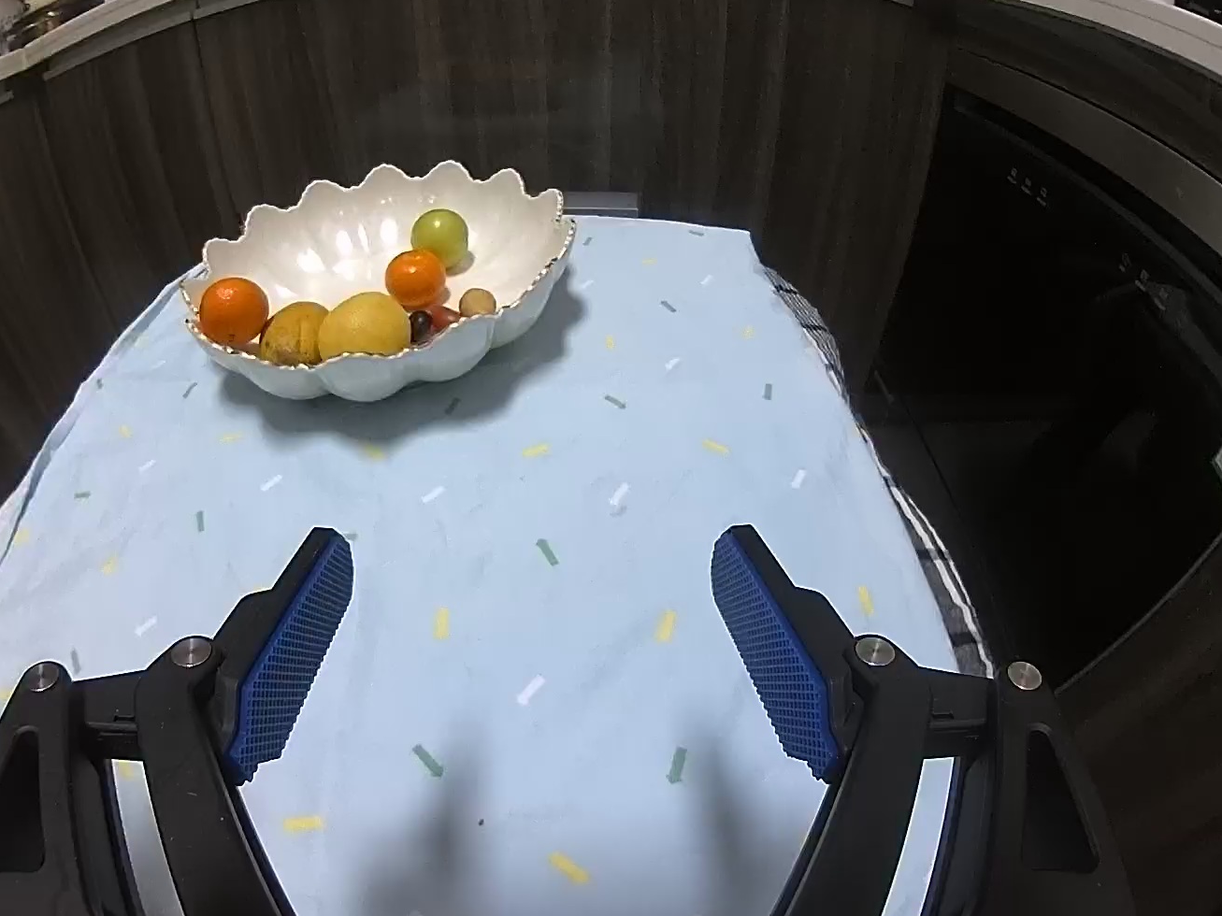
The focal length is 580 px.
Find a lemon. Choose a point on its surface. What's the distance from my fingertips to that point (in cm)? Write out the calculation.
Where the fingertips would meet: at (536, 538), depth ≈ 12.9 cm
Lemon: at (369, 322), depth ≈ 32.6 cm
Forward = object depth - fingertip depth = 32.6 - 12.9 = 19.7 cm
Right of the fingertips ≈ -9.5 cm
Down from the fingertips ≈ -6.9 cm
Straight-line distance = sqrt(forward^2 + right^2 + down^2) = sqrt(19.7^2 + (-9.5)^2 + (-6.9)^2) = 22.9 cm
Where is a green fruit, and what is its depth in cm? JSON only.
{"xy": [441, 230], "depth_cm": 43.6}
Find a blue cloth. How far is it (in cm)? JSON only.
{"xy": [530, 512], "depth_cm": 28.2}
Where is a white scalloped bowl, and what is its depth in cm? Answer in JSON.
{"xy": [327, 247], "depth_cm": 47.4}
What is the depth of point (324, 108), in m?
0.66
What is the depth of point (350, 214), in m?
0.48
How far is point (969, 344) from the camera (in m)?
0.55
